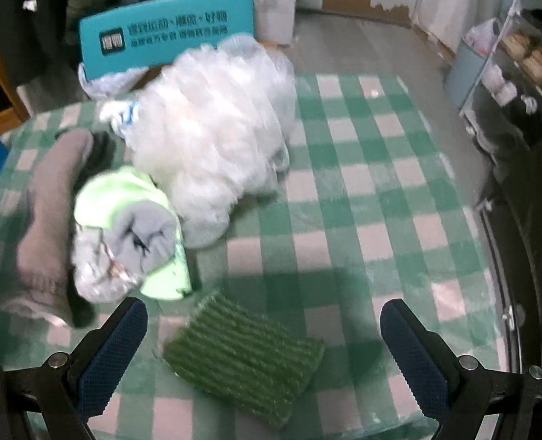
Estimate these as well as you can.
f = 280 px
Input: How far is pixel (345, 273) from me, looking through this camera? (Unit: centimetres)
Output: 23.8 centimetres
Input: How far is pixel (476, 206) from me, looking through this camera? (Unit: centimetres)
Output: 71.5 centimetres
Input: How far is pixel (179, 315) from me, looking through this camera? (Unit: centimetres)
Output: 21.7 centimetres
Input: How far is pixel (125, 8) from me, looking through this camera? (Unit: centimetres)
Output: 36.0 centimetres
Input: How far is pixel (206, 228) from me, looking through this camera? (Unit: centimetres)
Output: 22.1 centimetres
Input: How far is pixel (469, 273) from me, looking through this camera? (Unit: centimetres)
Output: 21.9 centimetres
